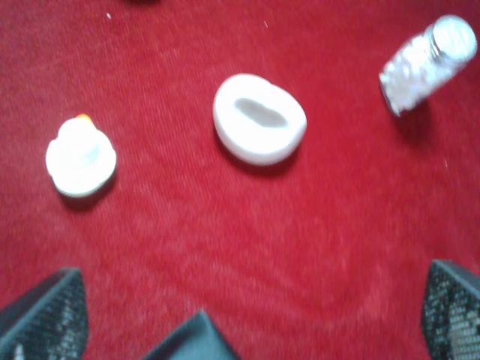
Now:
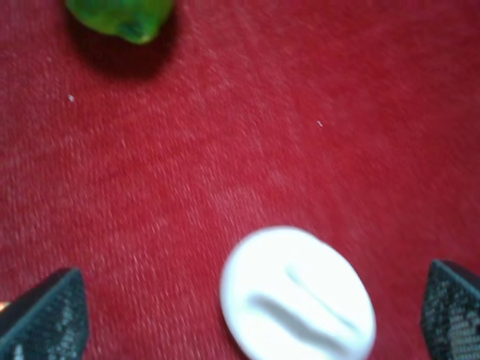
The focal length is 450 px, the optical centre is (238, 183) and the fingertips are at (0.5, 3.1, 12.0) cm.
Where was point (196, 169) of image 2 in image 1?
[190, 54]
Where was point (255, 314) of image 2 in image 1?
[235, 114]
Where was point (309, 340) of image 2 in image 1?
[268, 125]
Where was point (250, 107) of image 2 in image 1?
[221, 17]
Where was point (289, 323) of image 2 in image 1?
[255, 117]
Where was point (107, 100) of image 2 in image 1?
[131, 16]
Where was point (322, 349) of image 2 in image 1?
[276, 127]
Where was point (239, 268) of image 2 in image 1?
[223, 93]
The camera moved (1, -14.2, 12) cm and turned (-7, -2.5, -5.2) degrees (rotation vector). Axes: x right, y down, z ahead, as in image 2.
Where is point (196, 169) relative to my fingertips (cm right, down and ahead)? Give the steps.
In image 1: (190, 54)
Lens distortion: small
With the camera's turn undone = (190, 54) rotated by (7, 2.5, 5.2) degrees = (223, -11)
Shift in y = -11 − 169 = -180 px
Pixels from centre = -11 − 183 = -194 px
Depth = (focal length × move down − pixels from centre × move ahead) / shift = (450 × (-14.2) − (-194) × 12) / (-180) = (-6390 − (-2328)) / (-180) = -4062 / (-180) = 22.6 cm
Right of the camera = (x − centre x) × depth / focal length = (196 − 238) × 22.6 / 450 = -2.1 cm
Down from the camera = (y − centre y) × depth / focal length = (169 − 183) × 22.6 / 450 = -0.7 cm
Offset = (right, down, depth) − fingertips = (-2.1, -0.7, 22.6) − (0.5, 3.1, 12.0) = (-2.6, -3.8, 10.6) cm
Between the fingers? no
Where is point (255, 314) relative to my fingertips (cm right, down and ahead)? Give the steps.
In image 1: (235, 114)
Lens distortion: small
With the camera's turn undone = (235, 114) rotated by (7, 2.5, 5.2) degrees = (264, 57)
Shift in y = 57 − 314 = -257 px
Pixels from centre = 57 − 183 = -126 px
Depth = (focal length × move down − pixels from centre × move ahead) / shift = (450 × (-14.2) − (-126) × 12) / (-257) = (-6390 − (-1512)) / (-257) = -4878 / (-257) = 19.0 cm
Right of the camera = (x − centre x) × depth / focal length = (255 − 238) × 19.0 / 450 = 0.7 cm
Down from the camera = (y − centre y) × depth / focal length = (314 − 183) × 19.0 / 450 = 5.5 cm
Offset = (right, down, depth) − fingertips = (0.7, 5.5, 19.0) − (0.5, 3.1, 12.0) = (0.2, 2.4, 7.0) cm
Between the fingers? no
